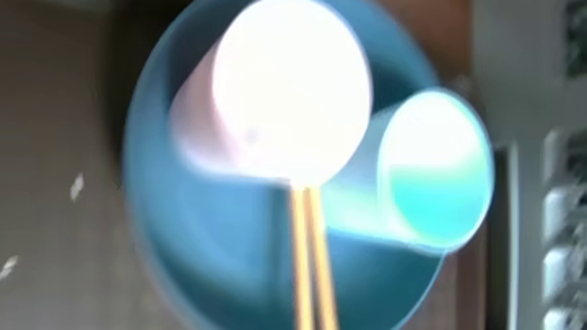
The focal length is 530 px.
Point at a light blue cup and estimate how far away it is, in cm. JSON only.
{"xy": [431, 186], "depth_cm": 29.3}
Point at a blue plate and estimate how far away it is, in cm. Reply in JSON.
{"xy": [212, 223], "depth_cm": 29.5}
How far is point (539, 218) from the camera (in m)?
0.35
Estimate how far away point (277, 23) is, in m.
0.22
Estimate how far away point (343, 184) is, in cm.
27.6
